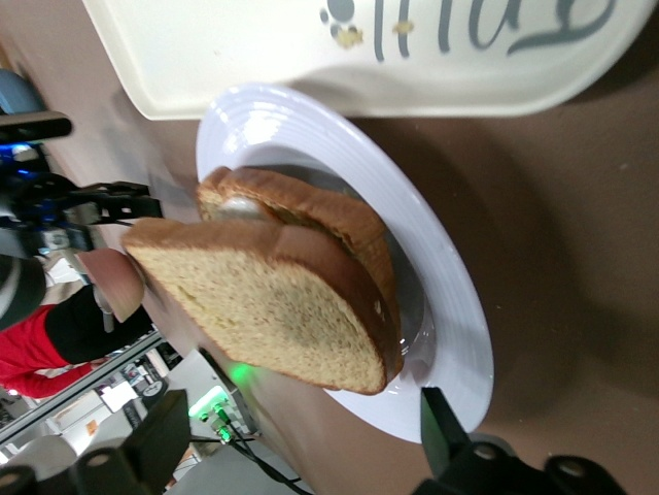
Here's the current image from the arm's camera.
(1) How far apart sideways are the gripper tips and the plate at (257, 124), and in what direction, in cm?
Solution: left: 2.3
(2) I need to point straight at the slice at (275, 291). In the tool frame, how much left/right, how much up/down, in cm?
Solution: left: 1.4 / up: 3.9
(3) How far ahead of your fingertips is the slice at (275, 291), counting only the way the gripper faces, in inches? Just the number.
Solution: 0.8
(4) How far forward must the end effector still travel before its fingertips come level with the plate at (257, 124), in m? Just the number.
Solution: 0.036
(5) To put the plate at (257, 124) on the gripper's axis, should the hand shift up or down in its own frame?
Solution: up
